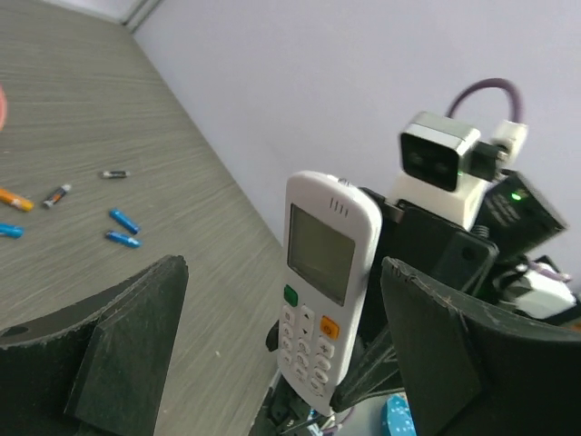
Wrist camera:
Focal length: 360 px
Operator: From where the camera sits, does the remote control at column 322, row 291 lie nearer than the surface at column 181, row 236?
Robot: Yes
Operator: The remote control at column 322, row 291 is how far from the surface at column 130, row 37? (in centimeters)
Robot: 79.9 cm
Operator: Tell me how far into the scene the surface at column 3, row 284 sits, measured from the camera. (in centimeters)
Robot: 31.5 cm
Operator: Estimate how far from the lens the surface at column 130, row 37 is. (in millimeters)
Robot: 746 mm
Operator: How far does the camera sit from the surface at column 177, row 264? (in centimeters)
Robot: 13.8 cm
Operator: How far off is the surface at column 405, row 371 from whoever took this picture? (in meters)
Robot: 0.119 m
